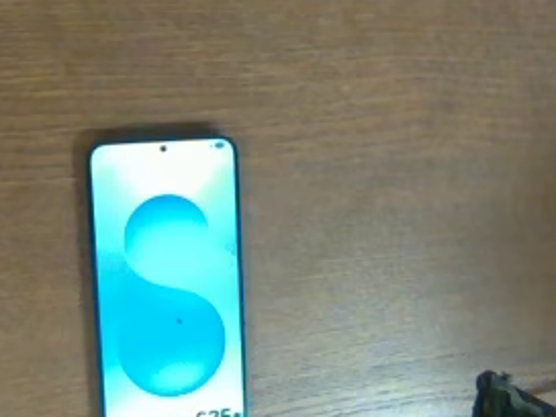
Input: Need depth of point (68, 358) from the camera.
(1) 16 cm
(2) 139 cm
(3) 67 cm
(4) 32 cm
Output: 4
Input: Let me know the depth of point (283, 238).
(1) 36 cm
(2) 72 cm
(3) 143 cm
Output: 1
Input: Q: distance between point (326, 391) and point (68, 358)?
(1) 7 cm
(2) 14 cm
Output: 2
